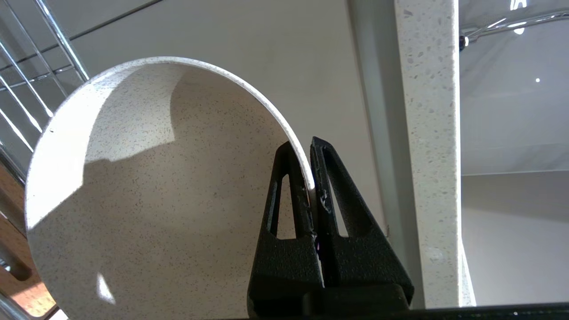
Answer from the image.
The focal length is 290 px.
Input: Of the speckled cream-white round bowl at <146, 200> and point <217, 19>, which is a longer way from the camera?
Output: Point <217, 19> is the farther one.
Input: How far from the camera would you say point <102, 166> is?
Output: Close to 17.6 cm.
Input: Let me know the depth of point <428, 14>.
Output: Roughly 21.4 cm.
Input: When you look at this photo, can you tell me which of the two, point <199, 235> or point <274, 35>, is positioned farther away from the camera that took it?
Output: Farther: point <274, 35>
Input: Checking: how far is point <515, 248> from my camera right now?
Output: Maybe 64.0 cm.
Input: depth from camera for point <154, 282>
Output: 18.2 cm.
